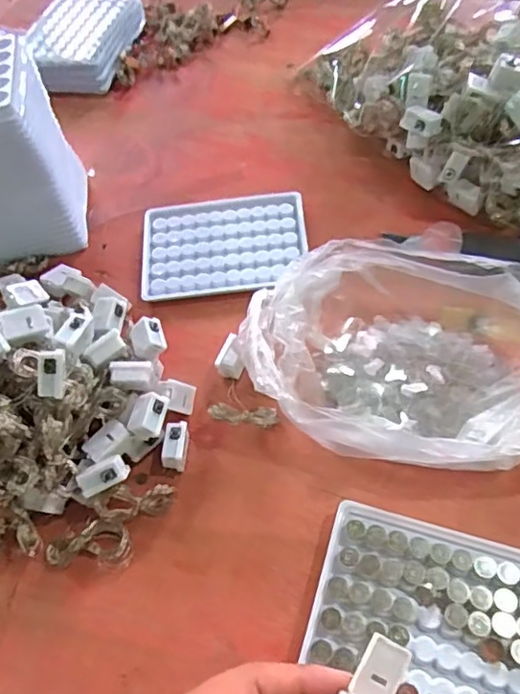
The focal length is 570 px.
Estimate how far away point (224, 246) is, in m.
0.451
